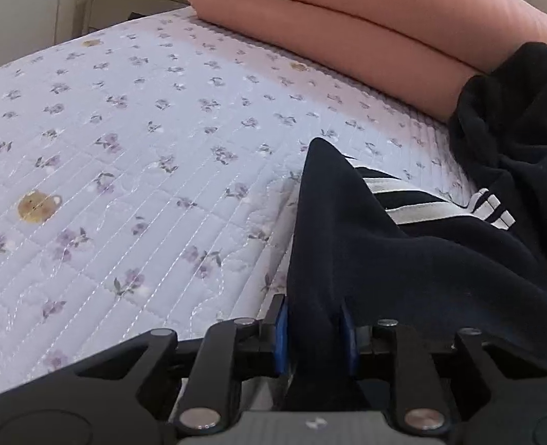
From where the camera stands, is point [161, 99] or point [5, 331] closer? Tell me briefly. It looks like point [5, 331] is nearer.
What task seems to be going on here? The gripper seems to be picking up or folding a piece of clothing on a bed.
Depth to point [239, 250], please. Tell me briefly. Looks like 19.6 centimeters.
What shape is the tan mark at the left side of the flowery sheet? It is roughly round.
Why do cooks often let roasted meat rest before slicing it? Resting helps the meat keep more of its juices when it is cut.
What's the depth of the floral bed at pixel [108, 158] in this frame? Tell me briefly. That's 21.5 centimeters.
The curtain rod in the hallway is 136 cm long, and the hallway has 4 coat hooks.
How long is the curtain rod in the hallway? 136 cm
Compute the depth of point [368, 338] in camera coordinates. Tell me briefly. Somewhere near 10.3 centimeters.
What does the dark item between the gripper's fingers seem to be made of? It seems to be made of soft fabric.
